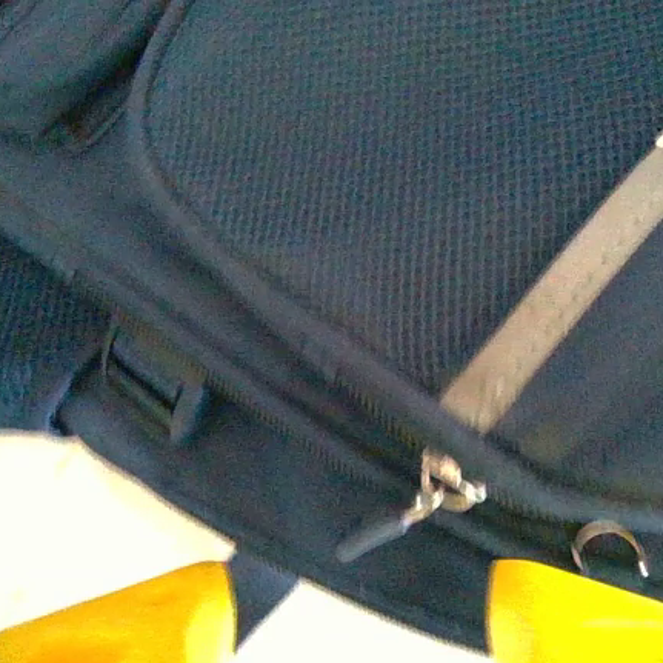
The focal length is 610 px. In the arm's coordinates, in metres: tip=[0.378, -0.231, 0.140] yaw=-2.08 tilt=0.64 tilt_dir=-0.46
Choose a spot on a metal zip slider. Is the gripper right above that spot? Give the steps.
Metal zip slider: pixel (446, 491)
Going straight down, the gripper lands at: (367, 554)
Gap right in the image ≈ 0.016 m
Gap up in the image ≈ 0.016 m
Image right, in the arm's axes = (cos(yaw), sin(yaw)) = (cos(-2.08), sin(-2.08)) = (-0.487, -0.873)
Image up, in the arm's axes = (-sin(yaw), cos(yaw)) = (0.873, -0.487)
Move = gap right × image right + gap up × image up = 0.016 × (-0.487, -0.873) + 0.016 × (0.873, -0.487) = (0.006, -0.022) m
Goal = tip + move = (0.378, -0.231) + (0.006, -0.022) = (0.384, -0.253) m
Length of the move = √(0.006² + (-0.022)²) = 0.023 m
Lined up (within 0.02 m)? 0.023 ≥ 0.02, so no
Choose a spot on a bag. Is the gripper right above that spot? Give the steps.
Bag: pixel (491, 257)
Going straight down, the gripper lands at: (367, 554)
Gap right in the image ≈ 0.024 m
Gap up in the image ≈ 0.057 m
Image right, in the arm's axes = (cos(yaw), sin(yaw)) = (cos(-2.08), sin(-2.08)) = (-0.487, -0.873)
Image up, in the arm's axes = (-sin(yaw), cos(yaw)) = (0.873, -0.487)
Move = gap right × image right + gap up × image up = 0.024 × (-0.487, -0.873) + 0.057 × (0.873, -0.487) = (0.038, -0.049) m
Goal = tip + move = (0.378, -0.231) + (0.038, -0.049) = (0.416, -0.280) m
Length of the move = √(0.038² + (-0.049)²) = 0.062 m
Lined up (within 0.02 m)? 0.062 ≥ 0.02, so no
